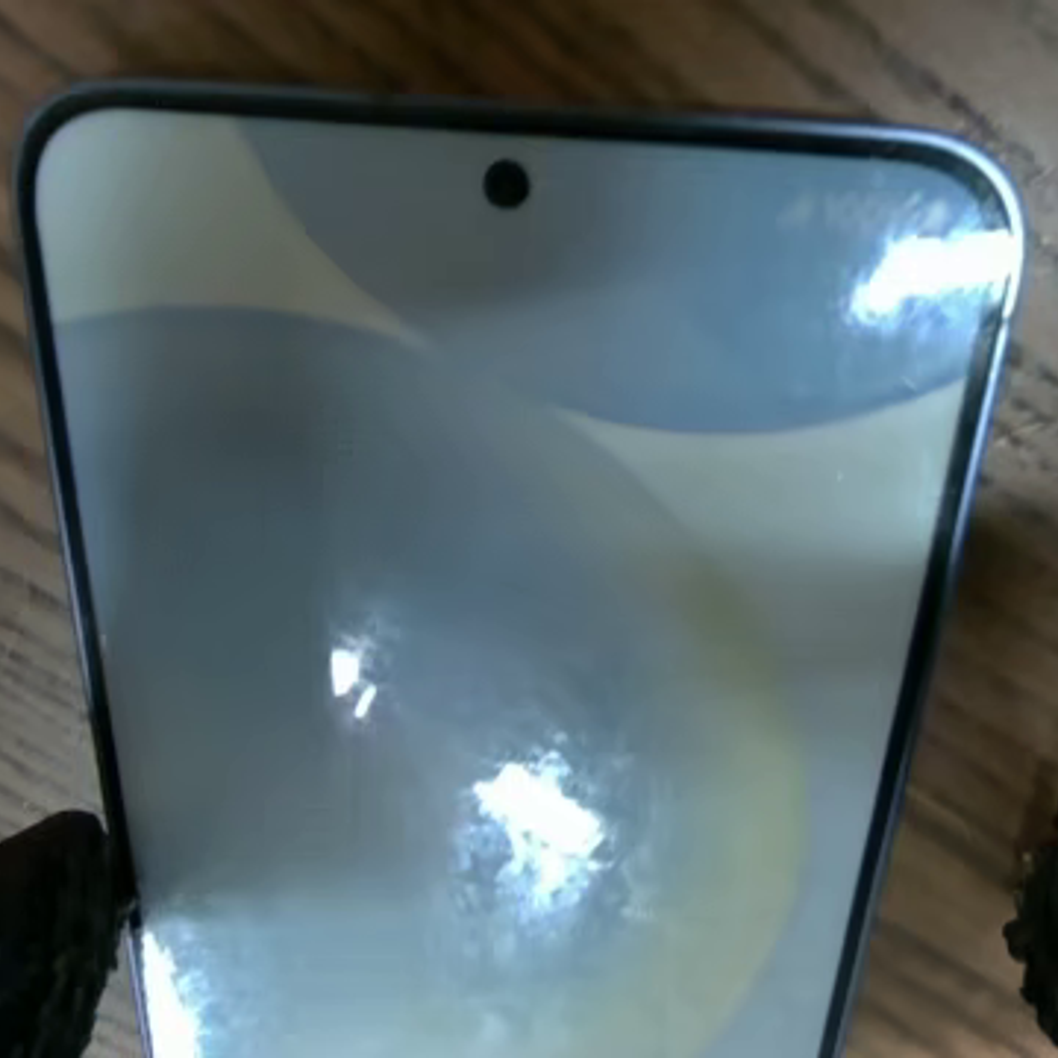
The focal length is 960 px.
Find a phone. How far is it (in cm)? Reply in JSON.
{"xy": [518, 377], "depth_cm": 8.0}
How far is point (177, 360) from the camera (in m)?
0.081
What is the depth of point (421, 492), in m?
0.084
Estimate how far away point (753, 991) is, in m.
0.103
